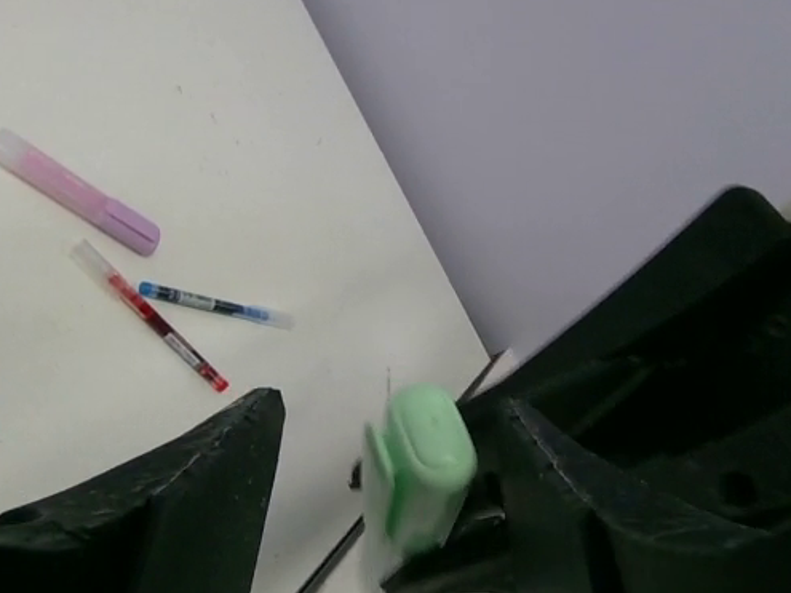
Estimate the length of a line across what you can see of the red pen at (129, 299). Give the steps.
Actual size ~ 13.8 cm
Edge pixels: (76, 246), (221, 390)
Apparent size = sqrt((221 - 76)**2 + (390 - 246)**2) = 204 px
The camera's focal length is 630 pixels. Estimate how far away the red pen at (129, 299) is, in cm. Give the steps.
Distance = focal length * actual size / apparent size = 630 * 13.8 / 204 = 42.6 cm
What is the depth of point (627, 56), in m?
0.696
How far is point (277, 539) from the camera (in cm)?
46.1
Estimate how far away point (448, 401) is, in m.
0.125
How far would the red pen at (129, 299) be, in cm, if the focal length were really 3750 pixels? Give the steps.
Distance = focal length * actual size / apparent size = 3750 * 13.8 / 204 = 253.7 cm
